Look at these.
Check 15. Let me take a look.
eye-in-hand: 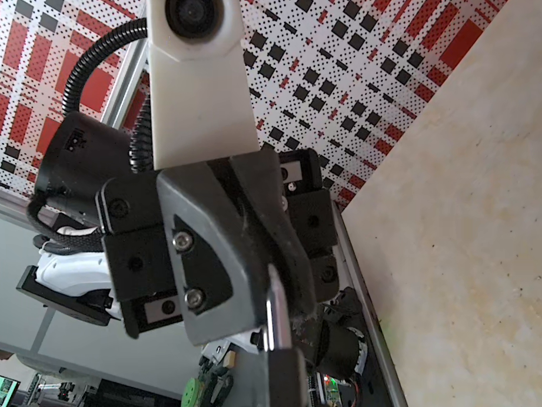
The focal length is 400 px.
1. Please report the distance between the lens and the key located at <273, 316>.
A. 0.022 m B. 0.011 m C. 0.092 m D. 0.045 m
C
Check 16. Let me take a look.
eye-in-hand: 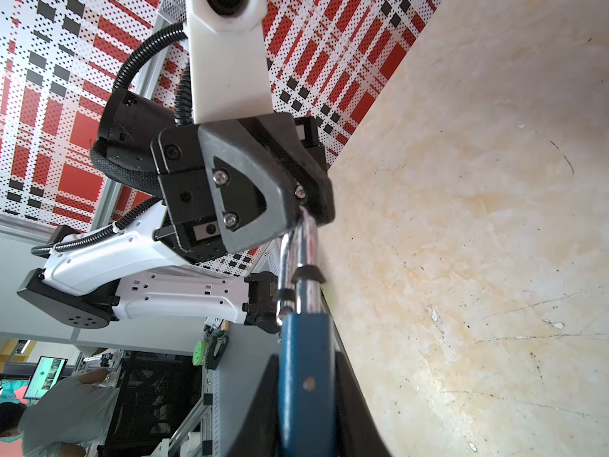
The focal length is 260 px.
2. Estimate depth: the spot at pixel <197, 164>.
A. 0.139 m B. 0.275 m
A
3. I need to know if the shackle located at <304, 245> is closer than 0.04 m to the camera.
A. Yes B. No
B
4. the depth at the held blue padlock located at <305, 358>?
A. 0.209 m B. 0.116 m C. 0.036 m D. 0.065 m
D
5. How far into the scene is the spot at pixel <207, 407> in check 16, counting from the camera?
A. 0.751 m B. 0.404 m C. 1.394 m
A
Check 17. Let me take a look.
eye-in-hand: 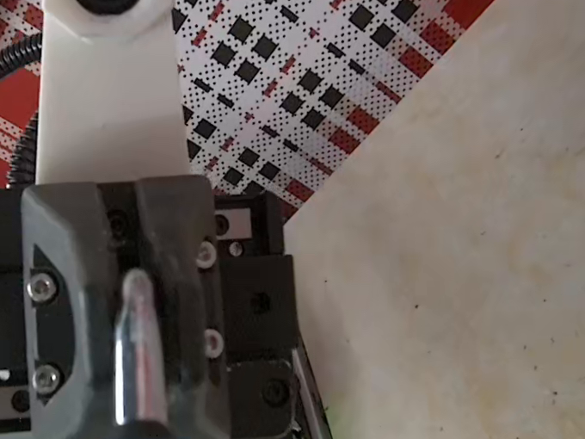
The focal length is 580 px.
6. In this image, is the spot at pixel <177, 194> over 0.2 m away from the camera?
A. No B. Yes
A
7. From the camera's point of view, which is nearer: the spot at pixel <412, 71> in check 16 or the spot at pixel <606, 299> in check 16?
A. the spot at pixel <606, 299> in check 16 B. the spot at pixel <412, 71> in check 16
A
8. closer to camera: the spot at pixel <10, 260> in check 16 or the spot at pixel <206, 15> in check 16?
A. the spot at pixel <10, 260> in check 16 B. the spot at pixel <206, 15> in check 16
B
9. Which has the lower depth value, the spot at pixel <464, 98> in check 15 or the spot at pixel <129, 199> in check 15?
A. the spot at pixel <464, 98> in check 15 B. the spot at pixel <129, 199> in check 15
B
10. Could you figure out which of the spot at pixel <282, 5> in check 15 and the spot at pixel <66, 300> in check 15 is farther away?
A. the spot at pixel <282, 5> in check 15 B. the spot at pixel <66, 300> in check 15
A
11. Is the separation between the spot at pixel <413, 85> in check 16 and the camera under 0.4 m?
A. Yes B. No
B
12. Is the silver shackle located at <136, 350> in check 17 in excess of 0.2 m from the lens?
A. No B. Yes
A
